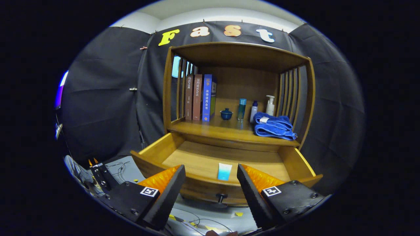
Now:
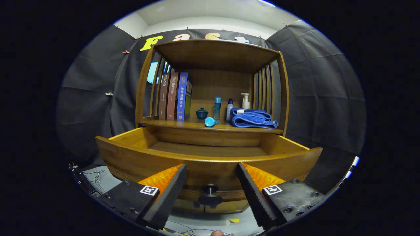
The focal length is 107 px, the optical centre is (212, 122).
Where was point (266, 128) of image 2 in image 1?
[285, 139]
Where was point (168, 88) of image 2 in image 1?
[193, 91]
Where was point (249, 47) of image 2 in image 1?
[276, 52]
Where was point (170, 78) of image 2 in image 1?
[194, 80]
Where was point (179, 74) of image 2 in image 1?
[203, 76]
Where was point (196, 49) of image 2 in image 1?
[217, 51]
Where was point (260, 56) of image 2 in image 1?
[287, 60]
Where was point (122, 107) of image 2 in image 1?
[147, 100]
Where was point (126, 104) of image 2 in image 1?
[152, 97]
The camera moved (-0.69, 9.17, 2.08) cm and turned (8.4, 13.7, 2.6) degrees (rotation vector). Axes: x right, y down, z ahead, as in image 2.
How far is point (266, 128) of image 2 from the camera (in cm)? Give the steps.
In image 1: (285, 139)
Lens distortion: too large to triangulate
Depth by eye ~ 36.1 cm
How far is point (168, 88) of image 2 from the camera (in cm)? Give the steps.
In image 1: (193, 91)
Lens distortion: too large to triangulate
Depth by eye ~ 47.8 cm
